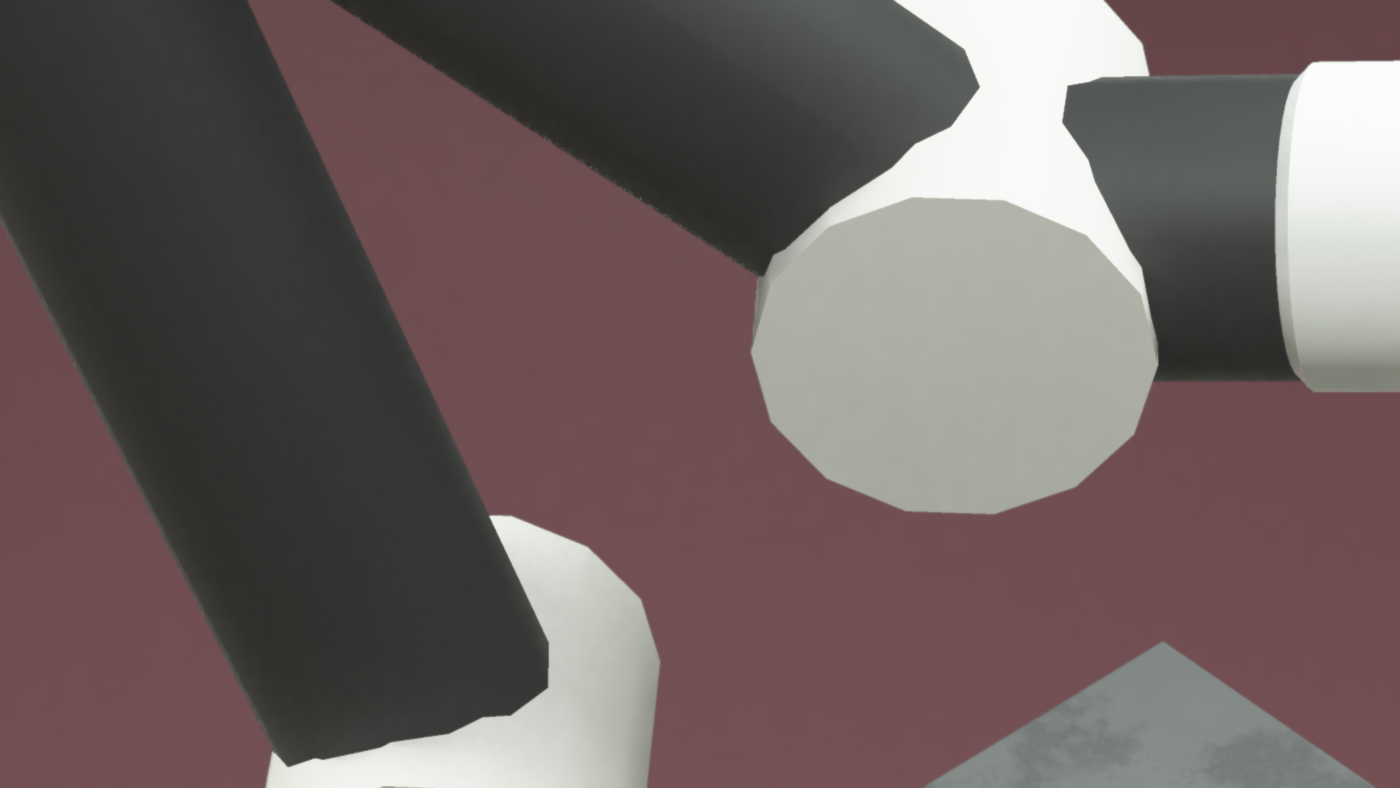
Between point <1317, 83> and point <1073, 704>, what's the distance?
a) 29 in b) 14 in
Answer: b) 14 in
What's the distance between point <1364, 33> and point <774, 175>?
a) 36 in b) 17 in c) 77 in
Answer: c) 77 in
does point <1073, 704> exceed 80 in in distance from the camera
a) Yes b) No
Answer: b) No
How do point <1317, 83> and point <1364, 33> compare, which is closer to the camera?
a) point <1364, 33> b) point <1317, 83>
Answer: b) point <1317, 83>
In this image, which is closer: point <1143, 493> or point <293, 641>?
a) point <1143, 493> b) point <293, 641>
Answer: b) point <293, 641>
